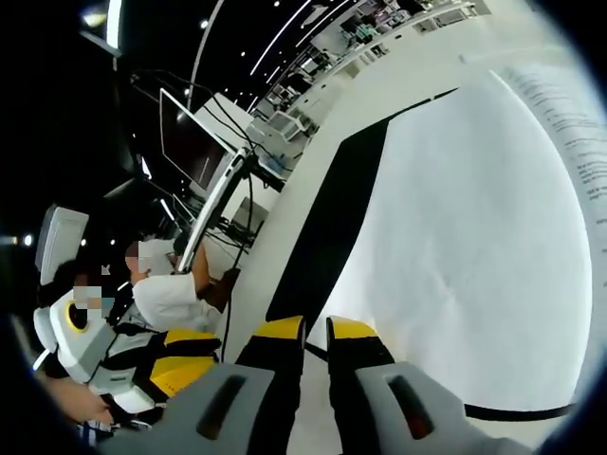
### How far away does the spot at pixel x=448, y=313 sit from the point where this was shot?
It's roughly 8.4 centimeters from the lens.

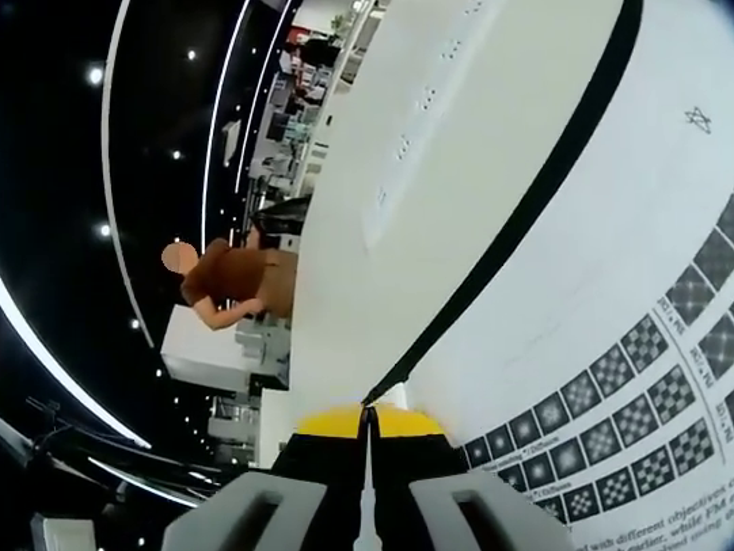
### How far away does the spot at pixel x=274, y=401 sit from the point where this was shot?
It's roughly 170.9 centimeters from the lens.

